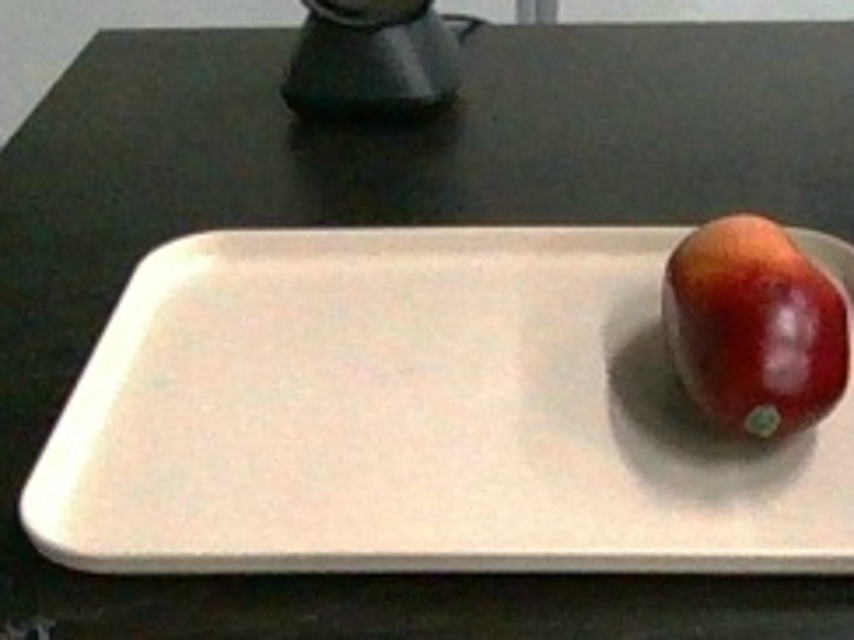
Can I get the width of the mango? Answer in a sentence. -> It's about 7 centimetres across.
